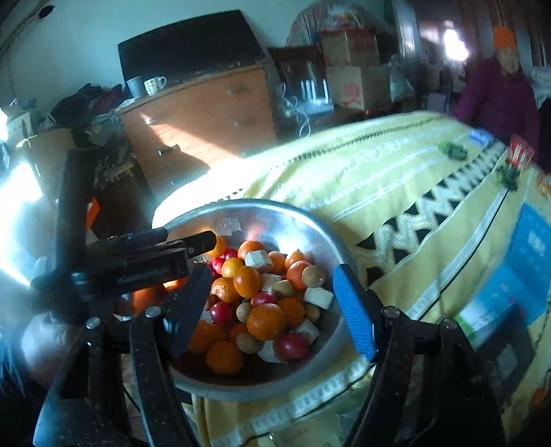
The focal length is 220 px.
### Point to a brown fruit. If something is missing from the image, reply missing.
(x=314, y=276)

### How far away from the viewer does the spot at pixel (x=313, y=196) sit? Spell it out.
forty-six centimetres

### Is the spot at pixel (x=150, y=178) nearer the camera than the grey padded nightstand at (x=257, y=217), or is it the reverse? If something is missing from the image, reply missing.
missing

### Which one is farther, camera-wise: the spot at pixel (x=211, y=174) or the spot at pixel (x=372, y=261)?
the spot at pixel (x=211, y=174)

